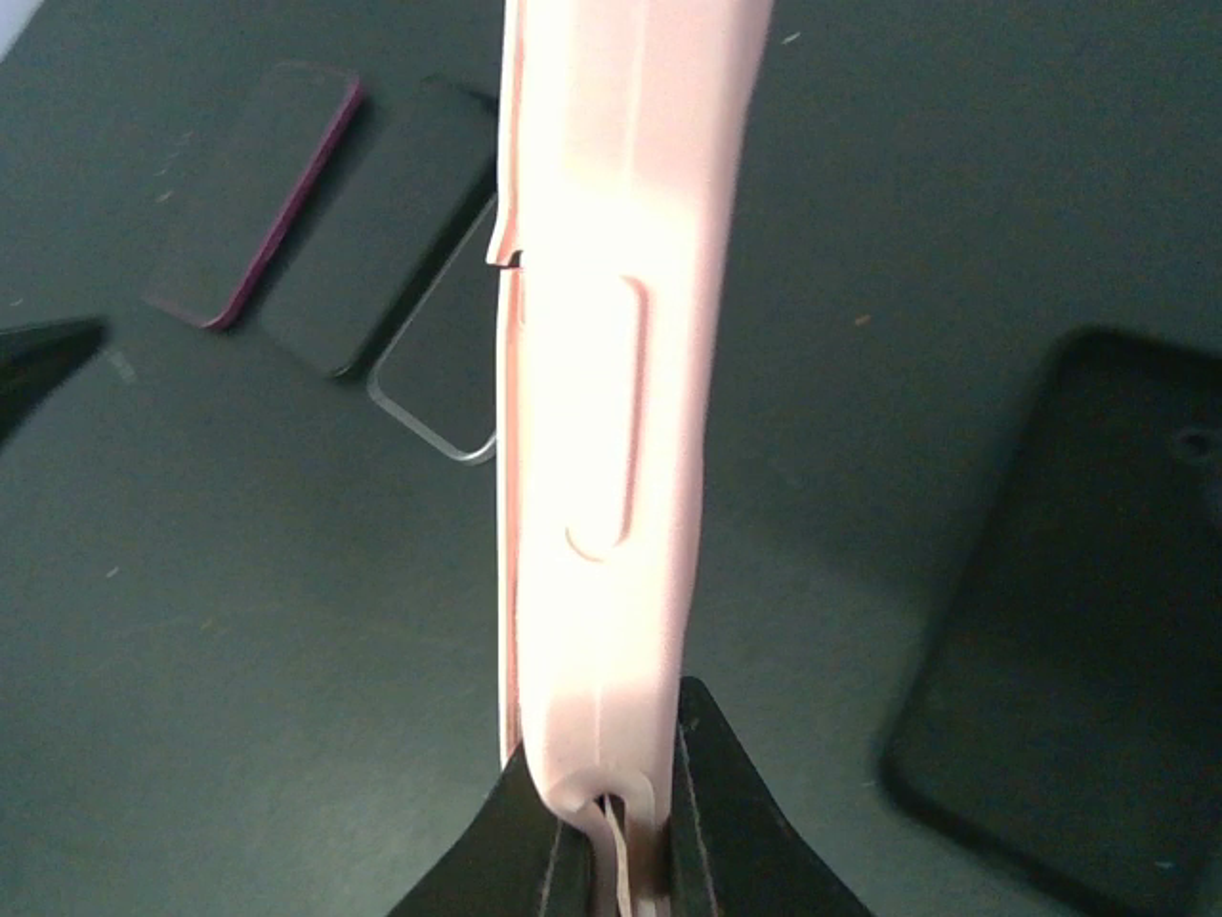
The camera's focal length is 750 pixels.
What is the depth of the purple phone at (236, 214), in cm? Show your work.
Actual size ≈ 15.4 cm
Edges: (178, 317), (320, 68)
Apparent size = √((320 - 178)² + (317 - 68)²) = 287 px
Distance from the camera = focal length × actual size / apparent size = 750 × 15.4 / 287 = 40.2 cm
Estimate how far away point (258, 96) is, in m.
0.411
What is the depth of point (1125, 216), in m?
0.228
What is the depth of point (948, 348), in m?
0.235
